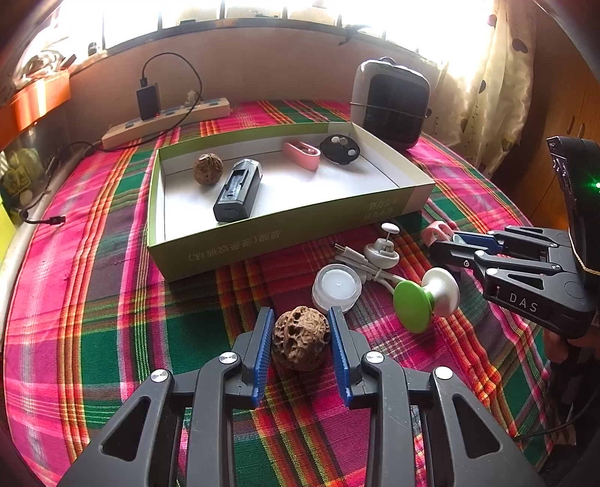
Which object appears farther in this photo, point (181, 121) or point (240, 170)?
point (181, 121)

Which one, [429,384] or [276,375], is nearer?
[429,384]

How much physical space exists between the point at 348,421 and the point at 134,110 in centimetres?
61.2

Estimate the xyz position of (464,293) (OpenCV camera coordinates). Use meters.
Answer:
(0.133, 0.032, 0.152)

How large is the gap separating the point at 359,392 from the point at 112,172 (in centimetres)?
35.6

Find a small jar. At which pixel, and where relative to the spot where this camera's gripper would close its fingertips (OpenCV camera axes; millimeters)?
(336, 286), offset (21, -17, -2)

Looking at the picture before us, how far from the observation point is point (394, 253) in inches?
5.83

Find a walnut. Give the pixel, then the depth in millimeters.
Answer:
(300, 337), 97 millimeters

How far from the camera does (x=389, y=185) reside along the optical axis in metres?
0.234

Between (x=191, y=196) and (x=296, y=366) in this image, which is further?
(x=191, y=196)

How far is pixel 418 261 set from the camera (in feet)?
0.555

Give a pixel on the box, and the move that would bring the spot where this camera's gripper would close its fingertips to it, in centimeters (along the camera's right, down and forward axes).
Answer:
(293,224), offset (-0.4, -5.4, 1.6)

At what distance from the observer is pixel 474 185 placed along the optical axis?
0.954 ft

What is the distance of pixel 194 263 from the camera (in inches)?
5.18

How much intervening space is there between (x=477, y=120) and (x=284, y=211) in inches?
32.83

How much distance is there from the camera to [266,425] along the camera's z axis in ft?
0.298

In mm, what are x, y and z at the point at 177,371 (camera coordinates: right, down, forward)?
(-67, 64, 102)

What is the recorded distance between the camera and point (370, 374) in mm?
71

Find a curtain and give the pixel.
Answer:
(494, 86)

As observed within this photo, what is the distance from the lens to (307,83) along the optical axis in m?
0.453

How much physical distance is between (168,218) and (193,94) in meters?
0.335
